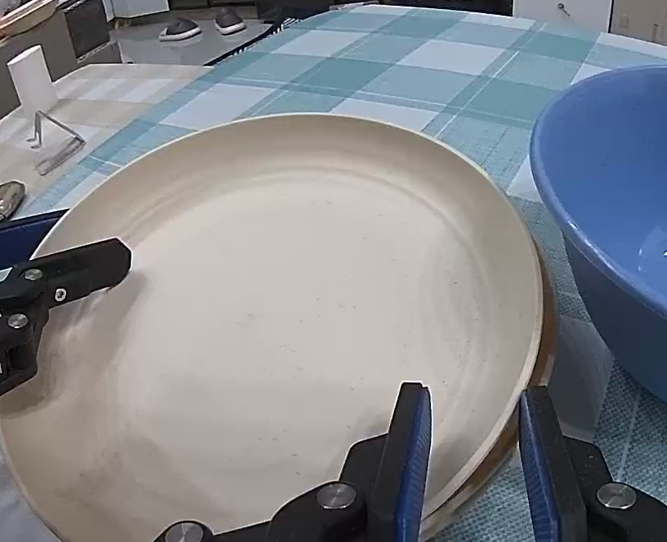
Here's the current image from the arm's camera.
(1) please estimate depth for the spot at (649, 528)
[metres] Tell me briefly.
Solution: The estimated depth of the spot at (649, 528) from the camera is 0.056 m.
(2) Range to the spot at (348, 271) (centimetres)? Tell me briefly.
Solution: The depth of the spot at (348, 271) is 20.9 cm.
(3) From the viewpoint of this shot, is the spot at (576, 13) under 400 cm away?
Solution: Yep
